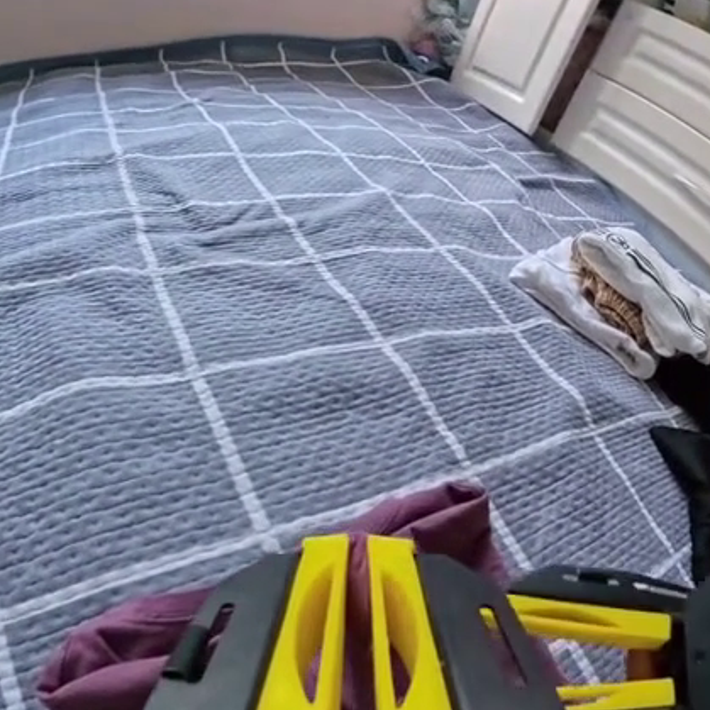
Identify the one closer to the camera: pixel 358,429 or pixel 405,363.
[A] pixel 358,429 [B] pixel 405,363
A
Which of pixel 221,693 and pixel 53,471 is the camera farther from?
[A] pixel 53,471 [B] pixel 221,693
A
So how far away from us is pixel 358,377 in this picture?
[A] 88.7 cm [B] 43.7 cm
B
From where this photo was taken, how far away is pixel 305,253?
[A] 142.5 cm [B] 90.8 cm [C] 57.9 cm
C
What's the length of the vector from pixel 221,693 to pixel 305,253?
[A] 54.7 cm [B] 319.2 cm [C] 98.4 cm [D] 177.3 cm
A
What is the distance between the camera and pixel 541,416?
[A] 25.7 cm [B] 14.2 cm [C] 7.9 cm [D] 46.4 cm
D
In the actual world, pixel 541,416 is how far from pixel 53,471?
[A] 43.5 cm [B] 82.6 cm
A
